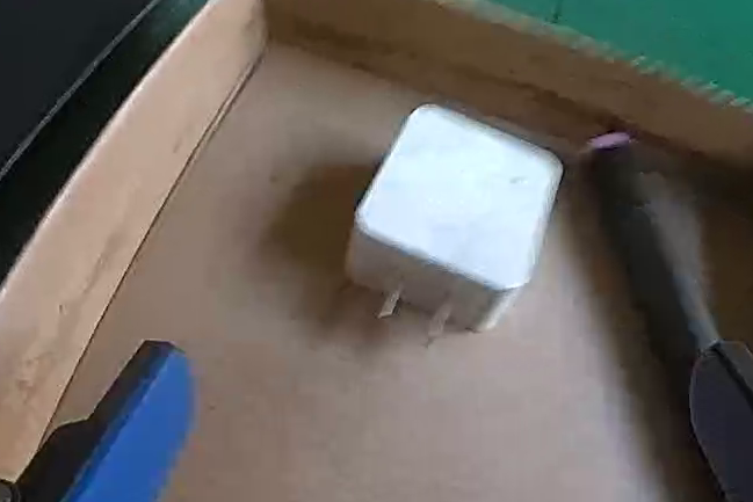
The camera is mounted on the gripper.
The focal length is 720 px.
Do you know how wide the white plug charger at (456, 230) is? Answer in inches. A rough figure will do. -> 2 inches wide.
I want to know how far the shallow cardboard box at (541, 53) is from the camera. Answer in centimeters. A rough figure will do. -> Somewhere near 23 centimeters.
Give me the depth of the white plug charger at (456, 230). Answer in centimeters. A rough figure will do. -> The camera is 18 centimeters from the white plug charger at (456, 230).
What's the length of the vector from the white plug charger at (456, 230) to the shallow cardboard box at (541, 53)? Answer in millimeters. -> About 80 millimeters.
